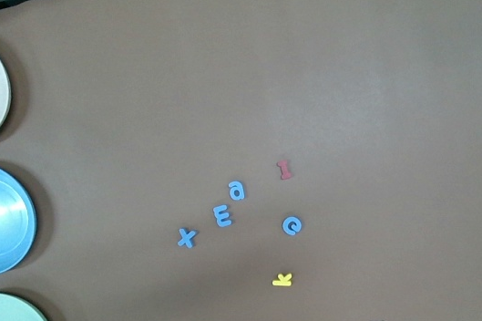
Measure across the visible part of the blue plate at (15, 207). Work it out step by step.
Actual size ≈ 14.8 cm
Edges: (15, 180), (15, 264)
Size in the image = 264 - 180 = 84 px
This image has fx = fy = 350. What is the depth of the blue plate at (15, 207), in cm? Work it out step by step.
Depth = focal length × actual size / size in the image = 350 × 14.8 / 84 = 61.7 cm
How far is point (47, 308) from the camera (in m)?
0.646
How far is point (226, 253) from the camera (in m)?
0.633
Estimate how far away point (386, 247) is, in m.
0.631
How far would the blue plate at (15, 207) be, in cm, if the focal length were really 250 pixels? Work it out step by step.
Depth = focal length × actual size / size in the image = 250 × 14.8 / 84 = 44.0 cm
